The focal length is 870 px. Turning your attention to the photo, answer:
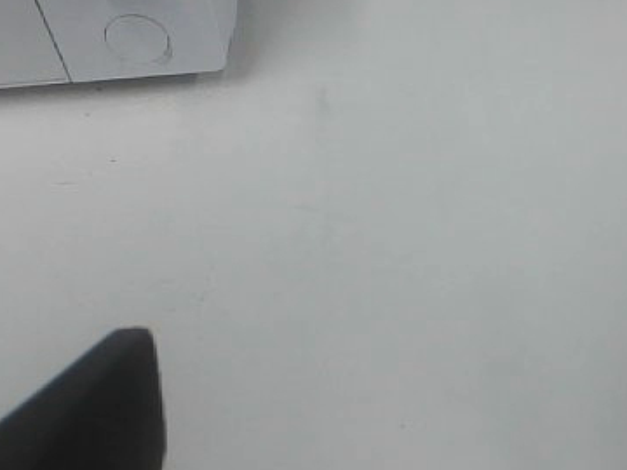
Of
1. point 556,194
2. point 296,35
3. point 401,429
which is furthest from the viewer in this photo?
point 296,35

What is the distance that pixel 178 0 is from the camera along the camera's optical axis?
47.8cm

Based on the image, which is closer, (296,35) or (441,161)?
(441,161)

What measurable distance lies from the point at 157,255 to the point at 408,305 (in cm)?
13.3

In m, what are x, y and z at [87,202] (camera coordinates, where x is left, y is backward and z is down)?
(0.122, -0.491, -0.018)

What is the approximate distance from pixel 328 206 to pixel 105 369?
0.367 m

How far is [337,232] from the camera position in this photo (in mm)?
458

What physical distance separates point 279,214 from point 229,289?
1.98 inches

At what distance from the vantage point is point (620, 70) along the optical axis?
0.507 m

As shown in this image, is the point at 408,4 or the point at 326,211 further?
the point at 408,4

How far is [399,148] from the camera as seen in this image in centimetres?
48.8

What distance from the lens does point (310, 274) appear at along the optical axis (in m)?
0.444

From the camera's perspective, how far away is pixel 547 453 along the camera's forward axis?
0.374 meters

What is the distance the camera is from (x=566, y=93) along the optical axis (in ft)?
1.639

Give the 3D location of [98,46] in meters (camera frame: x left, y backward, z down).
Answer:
(0.121, -0.502, -0.107)

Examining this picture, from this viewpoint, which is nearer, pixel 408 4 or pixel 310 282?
pixel 310 282

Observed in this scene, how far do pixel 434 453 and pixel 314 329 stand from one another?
0.083 m

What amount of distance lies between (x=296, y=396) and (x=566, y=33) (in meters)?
0.289

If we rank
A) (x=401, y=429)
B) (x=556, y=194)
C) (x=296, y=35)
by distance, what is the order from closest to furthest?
(x=401, y=429)
(x=556, y=194)
(x=296, y=35)

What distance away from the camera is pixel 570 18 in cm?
53.9

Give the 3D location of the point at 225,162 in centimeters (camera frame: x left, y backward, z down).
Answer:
(4.9, -49.7, -4.1)

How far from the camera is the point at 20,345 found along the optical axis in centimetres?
44.1

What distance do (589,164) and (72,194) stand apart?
0.933ft
